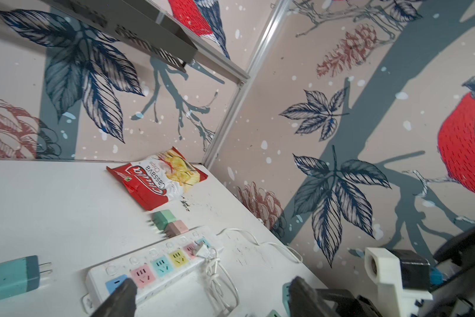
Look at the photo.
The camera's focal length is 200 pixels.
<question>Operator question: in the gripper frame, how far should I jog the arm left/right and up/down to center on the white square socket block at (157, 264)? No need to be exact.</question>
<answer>The sideways and vertical offset from the gripper's axis to the white square socket block at (157, 264) is 10 cm to the left and 23 cm down.</answer>
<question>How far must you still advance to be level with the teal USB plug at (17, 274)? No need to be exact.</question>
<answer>The teal USB plug at (17, 274): 12 cm.</answer>
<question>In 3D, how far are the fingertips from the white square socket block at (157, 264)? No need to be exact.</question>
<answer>The white square socket block at (157, 264) is 32 cm away.</answer>
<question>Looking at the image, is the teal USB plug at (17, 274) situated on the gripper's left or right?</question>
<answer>Should be left.</answer>
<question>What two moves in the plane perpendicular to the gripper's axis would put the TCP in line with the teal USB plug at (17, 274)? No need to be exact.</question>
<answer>The sideways and vertical offset from the gripper's axis to the teal USB plug at (17, 274) is 26 cm to the left and 15 cm down.</answer>
